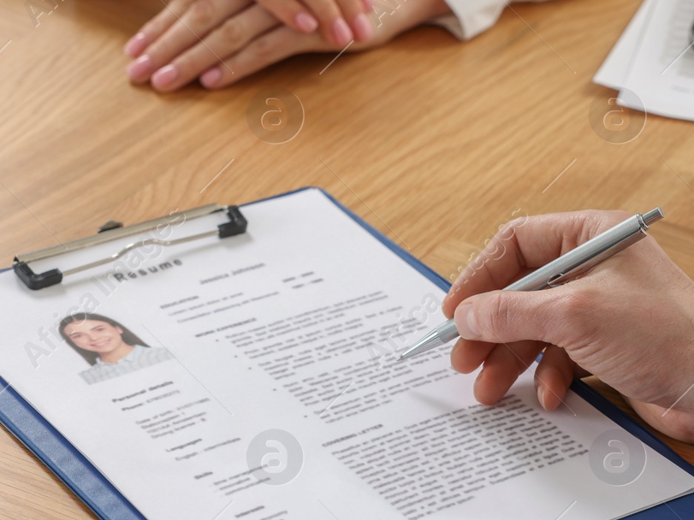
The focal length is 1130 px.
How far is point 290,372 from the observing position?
32.6 inches

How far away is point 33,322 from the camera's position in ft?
2.82

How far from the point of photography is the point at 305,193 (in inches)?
41.4

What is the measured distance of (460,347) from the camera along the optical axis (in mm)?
836

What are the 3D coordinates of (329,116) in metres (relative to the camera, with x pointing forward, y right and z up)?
(1.19, -0.02, 0.15)

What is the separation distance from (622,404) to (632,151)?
388mm

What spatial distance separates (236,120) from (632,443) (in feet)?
1.86

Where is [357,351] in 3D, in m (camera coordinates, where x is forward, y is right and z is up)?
(0.86, 0.01, -0.07)

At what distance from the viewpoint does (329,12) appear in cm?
124

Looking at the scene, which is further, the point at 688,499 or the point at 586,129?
the point at 586,129

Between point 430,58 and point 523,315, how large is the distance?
574 mm

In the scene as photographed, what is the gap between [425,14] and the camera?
1.34 m

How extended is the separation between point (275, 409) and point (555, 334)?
0.21 meters

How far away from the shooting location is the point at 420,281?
942 millimetres

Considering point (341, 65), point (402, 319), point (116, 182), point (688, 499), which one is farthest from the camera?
point (341, 65)

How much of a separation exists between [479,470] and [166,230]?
366mm

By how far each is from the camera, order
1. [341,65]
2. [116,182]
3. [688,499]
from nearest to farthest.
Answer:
[688,499] < [116,182] < [341,65]

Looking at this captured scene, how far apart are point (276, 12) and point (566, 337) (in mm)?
594

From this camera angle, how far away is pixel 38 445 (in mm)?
754

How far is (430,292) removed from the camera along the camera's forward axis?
3.05 ft

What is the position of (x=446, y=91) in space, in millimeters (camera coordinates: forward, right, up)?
(1244, 110, 186)

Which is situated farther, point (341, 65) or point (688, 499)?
point (341, 65)
